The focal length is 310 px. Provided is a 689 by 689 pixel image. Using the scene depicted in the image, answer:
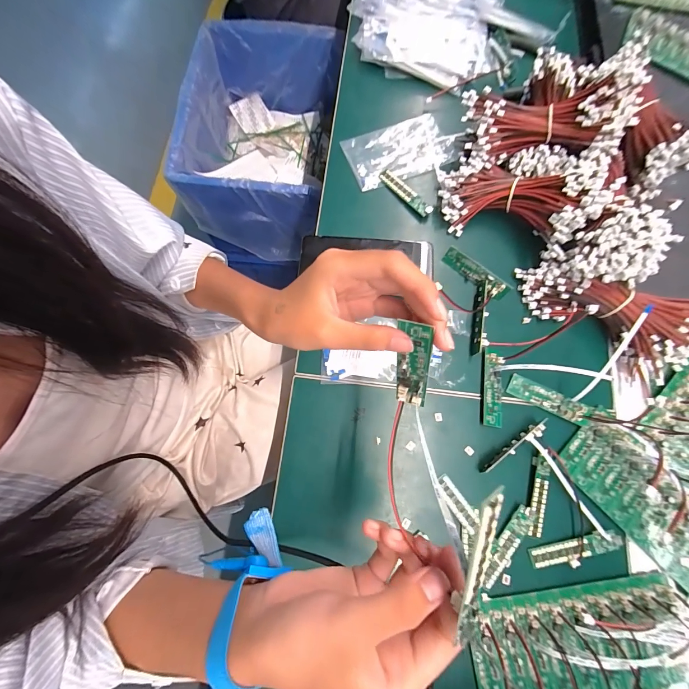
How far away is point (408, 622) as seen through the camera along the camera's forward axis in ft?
0.503

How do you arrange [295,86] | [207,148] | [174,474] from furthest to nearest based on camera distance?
[295,86]
[207,148]
[174,474]

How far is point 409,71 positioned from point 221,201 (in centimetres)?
38.2

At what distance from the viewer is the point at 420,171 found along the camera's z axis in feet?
1.321

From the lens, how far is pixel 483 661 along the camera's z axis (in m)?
0.277

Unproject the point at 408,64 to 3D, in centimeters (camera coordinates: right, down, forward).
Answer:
(8.6, -37.5, 42.0)

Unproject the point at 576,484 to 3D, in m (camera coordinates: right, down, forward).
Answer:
(0.231, 0.140, 0.312)

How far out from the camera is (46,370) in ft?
0.677

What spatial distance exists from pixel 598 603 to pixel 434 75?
0.625 metres

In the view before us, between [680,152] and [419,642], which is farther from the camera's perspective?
[680,152]

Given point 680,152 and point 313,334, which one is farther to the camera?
point 680,152

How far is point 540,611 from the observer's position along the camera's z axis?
285 mm

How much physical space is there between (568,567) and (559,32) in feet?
2.286

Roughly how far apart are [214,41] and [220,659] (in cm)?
97.3

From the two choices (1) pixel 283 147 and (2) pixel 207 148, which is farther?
(1) pixel 283 147

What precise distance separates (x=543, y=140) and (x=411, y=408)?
0.339m

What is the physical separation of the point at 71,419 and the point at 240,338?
10.15 inches

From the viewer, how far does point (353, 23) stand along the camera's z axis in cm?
43.1

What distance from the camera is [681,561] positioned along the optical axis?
0.982 feet

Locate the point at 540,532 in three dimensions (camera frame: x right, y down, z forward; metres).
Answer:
(0.190, 0.182, 0.304)

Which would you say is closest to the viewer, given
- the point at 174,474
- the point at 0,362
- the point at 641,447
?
the point at 0,362

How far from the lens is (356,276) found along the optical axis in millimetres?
183

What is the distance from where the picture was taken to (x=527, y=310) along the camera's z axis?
362 mm
